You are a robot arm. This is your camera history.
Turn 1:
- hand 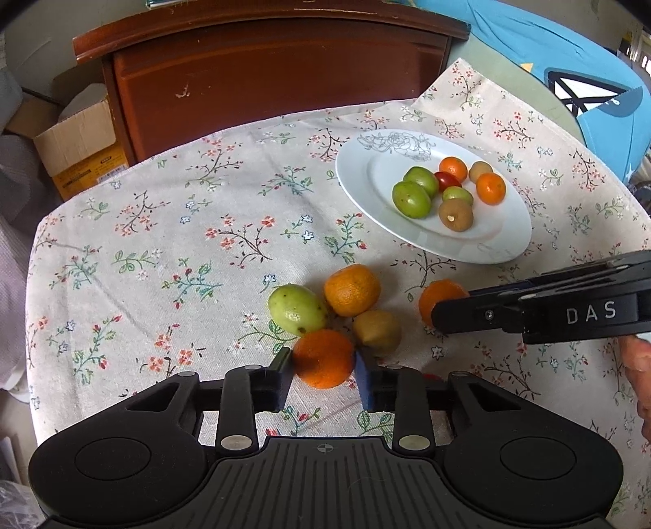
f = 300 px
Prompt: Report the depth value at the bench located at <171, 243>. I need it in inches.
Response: About 8.3 in.

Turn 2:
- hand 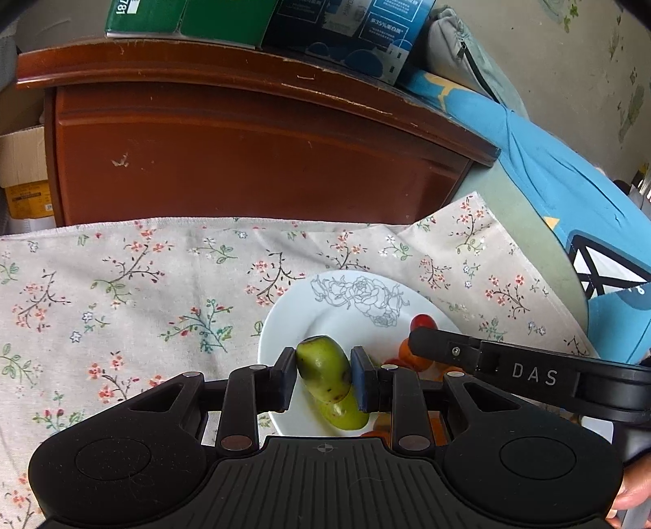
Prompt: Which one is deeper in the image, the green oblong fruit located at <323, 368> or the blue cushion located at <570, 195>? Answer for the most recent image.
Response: The blue cushion.

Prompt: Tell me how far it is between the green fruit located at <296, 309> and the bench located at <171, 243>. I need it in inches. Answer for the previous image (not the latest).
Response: About 4.8 in.

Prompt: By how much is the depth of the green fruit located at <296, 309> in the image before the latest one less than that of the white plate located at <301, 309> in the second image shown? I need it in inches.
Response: 2.6 in.

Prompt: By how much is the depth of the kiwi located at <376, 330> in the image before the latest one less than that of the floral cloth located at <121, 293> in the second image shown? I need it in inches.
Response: 1.0 in.

